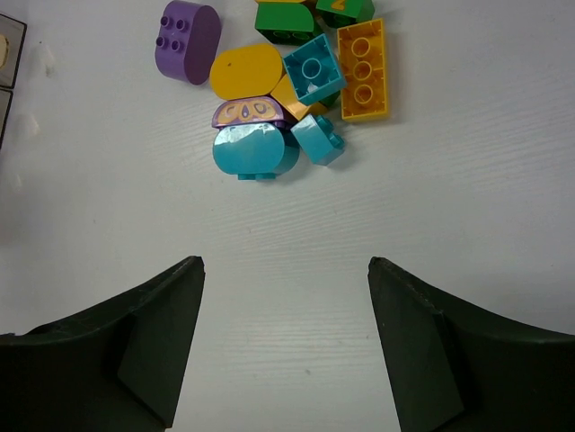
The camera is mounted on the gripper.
With columns numbered from the left edge, is the column shift that would bring the purple brick at x=190, y=26 to the centre negative or positive? -> Positive.
For a person standing opposite the camera and facing it, which side of the teal square plastic brick at x=312, y=67 is the purple brick at x=190, y=26 on from their point of view, right or left? -> Right.
